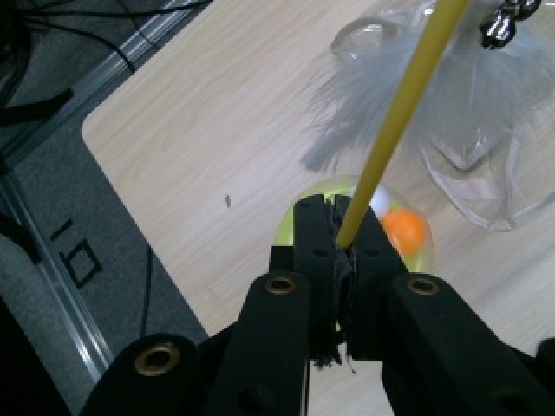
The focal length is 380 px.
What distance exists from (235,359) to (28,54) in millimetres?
1700

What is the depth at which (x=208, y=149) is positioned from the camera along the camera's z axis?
1.510 feet

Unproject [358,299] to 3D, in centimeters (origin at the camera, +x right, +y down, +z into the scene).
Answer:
(1.8, 2.0, 8.3)

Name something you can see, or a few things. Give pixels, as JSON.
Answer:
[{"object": "small bell", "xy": [498, 30]}, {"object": "orange ball", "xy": [404, 233]}]

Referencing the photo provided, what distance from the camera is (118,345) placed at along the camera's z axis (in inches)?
46.34

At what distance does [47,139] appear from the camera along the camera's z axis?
1.329 m

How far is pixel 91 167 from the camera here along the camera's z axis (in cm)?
126.7

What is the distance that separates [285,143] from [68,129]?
1146mm

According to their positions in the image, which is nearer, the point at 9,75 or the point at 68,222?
the point at 68,222

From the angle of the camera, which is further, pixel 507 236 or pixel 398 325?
pixel 507 236

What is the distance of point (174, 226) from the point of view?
1.517ft

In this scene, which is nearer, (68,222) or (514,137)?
(514,137)

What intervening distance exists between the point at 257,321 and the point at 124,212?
124.7 centimetres

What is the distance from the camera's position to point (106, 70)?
1.286 metres

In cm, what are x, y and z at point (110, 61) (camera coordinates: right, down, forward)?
(-55.9, -49.2, 128.7)

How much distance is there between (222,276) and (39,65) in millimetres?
1354

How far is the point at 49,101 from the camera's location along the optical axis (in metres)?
1.300

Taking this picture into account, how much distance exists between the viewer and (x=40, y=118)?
1.311m
